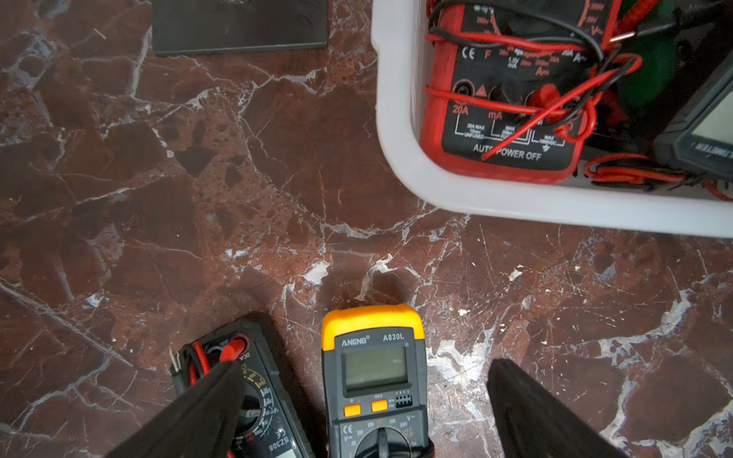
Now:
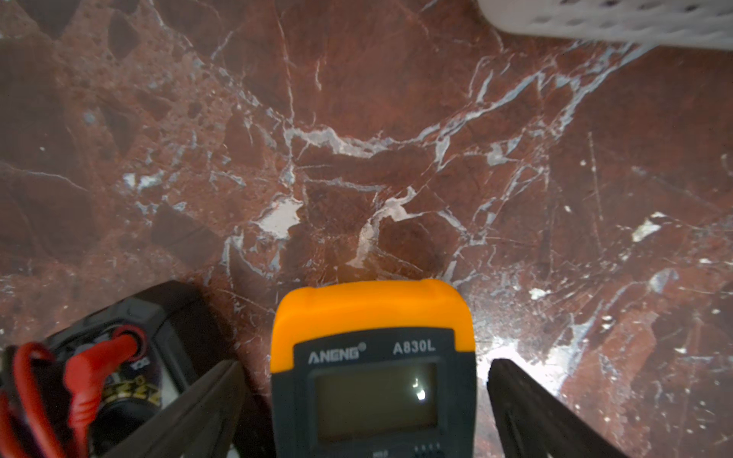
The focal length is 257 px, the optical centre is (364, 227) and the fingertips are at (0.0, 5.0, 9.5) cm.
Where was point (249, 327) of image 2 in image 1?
[295, 340]
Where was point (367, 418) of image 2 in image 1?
[371, 377]
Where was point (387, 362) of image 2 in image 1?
[380, 345]
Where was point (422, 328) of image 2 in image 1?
[397, 327]
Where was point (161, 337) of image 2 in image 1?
[257, 340]
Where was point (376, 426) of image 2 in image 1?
[375, 381]
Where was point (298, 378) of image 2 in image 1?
[337, 354]
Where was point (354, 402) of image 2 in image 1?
[364, 368]
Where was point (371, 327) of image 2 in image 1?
[371, 327]
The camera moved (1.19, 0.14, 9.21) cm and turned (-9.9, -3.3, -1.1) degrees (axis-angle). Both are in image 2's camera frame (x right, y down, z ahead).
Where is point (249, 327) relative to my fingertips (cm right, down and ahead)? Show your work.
Same point in image 1: (295, 340)
Lens distortion: small
With the camera's turn undone = (295, 340) rotated by (9.9, 3.3, 1.1) degrees = (312, 288)
Disparity in x = 312 - 249 = 63 px
Pixels from centre = 312 - 364 = -52 px
Depth = (focal length · move right - pixels from centre · move ahead) / disparity = (257 · 1.19 - (-52) · 9.21) / 63 = (305.83 - (-478.92)) / 63 = 784.75 / 63 = 12.5 cm
Right of the camera ≈ -5.6 cm
Down from the camera ≈ 4.5 cm
From the fingertips = (right, down, depth) - fingertips = (-5.6, 4.5, 12.5) - (0.0, 5.0, 9.5) = (-5.6, -0.5, 3.0) cm
Between the fingers? no
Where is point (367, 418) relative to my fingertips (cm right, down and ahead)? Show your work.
Same point in image 1: (371, 377)
Lens distortion: small
With the camera's turn undone = (371, 377) rotated by (9.9, 3.3, 1.1) degrees = (382, 323)
Disparity in y = 323 - 418 = -95 px
Pixels from centre = 323 - 227 = 96 px
Depth = (focal length · move down - pixels from centre · move ahead) / disparity = (257 · 0.14 - 96 · 9.21) / (-95) = (35.98 - 884.16) / (-95) = -848.18 / (-95) = 8.9 cm
Right of the camera ≈ 0.1 cm
Down from the camera ≈ 6.2 cm
From the fingertips = (right, down, depth) - fingertips = (0.1, 6.2, 8.9) - (0.0, 5.0, 9.5) = (0.1, 1.2, -0.6) cm
Between the fingers? yes
